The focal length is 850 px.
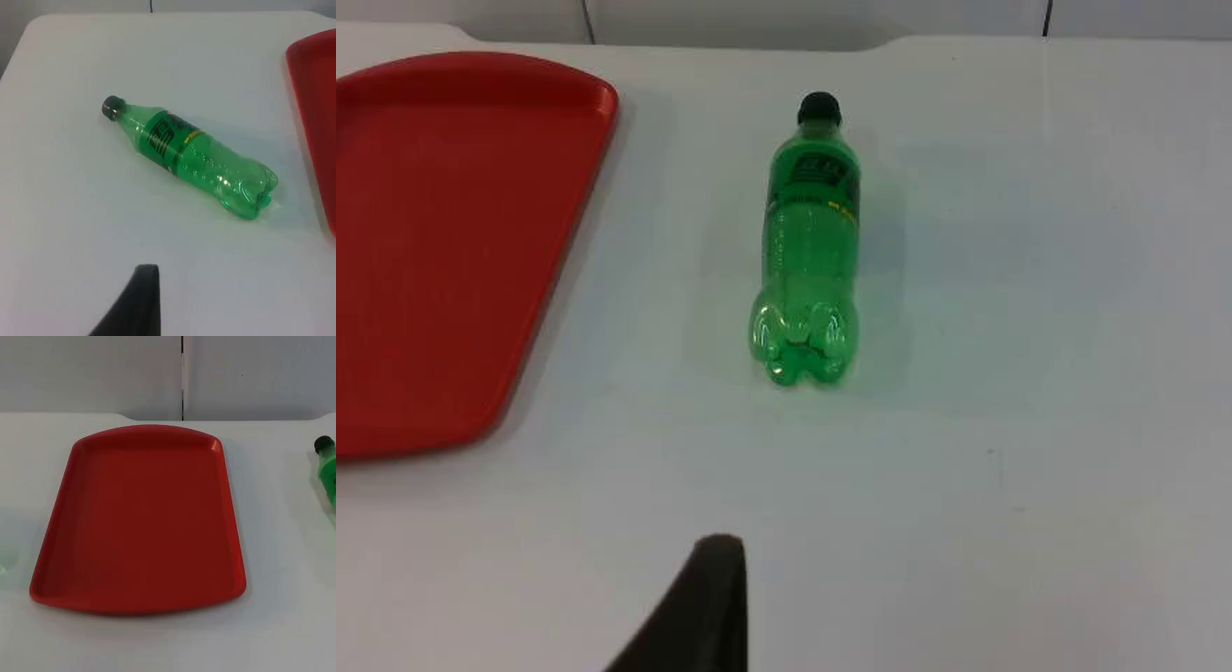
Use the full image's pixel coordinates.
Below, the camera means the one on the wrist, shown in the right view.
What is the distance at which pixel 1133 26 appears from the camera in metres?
0.70

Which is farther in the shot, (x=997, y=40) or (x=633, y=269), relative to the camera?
(x=997, y=40)

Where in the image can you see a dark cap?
(819, 105)

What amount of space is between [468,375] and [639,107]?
0.28 meters

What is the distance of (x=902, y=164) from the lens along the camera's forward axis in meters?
0.62

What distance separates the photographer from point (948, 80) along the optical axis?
0.68 m

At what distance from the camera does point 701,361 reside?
50.7 cm

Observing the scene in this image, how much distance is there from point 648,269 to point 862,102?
233 millimetres

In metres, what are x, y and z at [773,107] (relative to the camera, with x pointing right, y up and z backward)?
(-0.007, 0.198, -0.671)

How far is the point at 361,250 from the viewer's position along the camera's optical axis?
58.8cm

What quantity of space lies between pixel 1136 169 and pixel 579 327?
0.39 metres

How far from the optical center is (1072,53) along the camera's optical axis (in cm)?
69.3

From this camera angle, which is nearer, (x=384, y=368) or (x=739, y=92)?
(x=384, y=368)

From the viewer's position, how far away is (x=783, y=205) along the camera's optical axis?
0.51 m

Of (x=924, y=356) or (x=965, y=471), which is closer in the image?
(x=965, y=471)

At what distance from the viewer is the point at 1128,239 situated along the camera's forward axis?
55.1cm

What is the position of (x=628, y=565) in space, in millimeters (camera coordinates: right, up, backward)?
(-76, -101, -423)

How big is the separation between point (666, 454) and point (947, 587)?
0.16 meters
